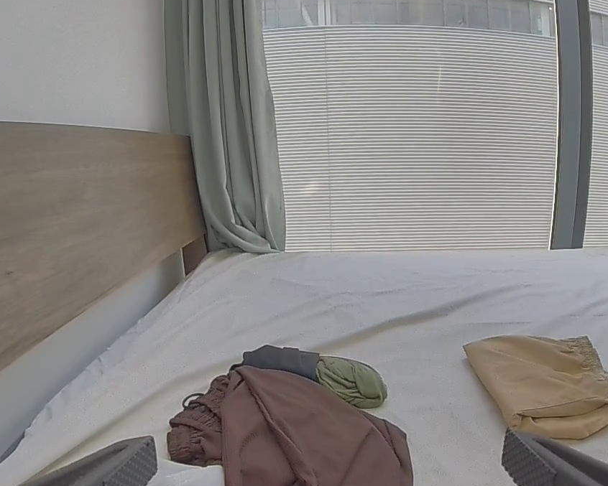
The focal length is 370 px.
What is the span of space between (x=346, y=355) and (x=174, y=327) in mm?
409

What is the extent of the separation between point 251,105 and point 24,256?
0.98 metres

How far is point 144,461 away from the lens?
8.5 cm

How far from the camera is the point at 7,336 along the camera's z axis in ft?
1.66

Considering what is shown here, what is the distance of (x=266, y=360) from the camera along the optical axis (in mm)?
613

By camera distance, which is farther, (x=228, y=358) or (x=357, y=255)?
(x=357, y=255)

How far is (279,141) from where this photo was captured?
1513 millimetres

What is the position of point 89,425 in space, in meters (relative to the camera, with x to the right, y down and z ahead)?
(-0.332, 0.276, 0.490)

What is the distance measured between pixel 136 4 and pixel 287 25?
23.88 inches

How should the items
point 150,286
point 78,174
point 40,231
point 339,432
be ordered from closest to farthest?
point 339,432, point 40,231, point 78,174, point 150,286

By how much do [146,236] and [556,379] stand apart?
3.382ft

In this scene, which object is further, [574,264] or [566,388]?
[574,264]

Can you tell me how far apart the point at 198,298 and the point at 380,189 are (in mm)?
898

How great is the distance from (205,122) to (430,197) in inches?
37.79

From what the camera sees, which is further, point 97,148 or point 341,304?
point 341,304

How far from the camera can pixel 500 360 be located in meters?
0.58

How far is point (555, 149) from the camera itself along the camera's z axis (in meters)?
1.46

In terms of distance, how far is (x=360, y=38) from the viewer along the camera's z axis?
1412 mm

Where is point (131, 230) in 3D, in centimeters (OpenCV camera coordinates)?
(-46.2, -3.6, 94.9)

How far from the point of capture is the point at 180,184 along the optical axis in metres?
1.29

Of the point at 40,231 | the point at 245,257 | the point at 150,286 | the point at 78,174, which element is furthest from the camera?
the point at 245,257

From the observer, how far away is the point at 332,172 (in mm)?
1538

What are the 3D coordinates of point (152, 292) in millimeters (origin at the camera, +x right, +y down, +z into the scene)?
(-479, 154, 1125)
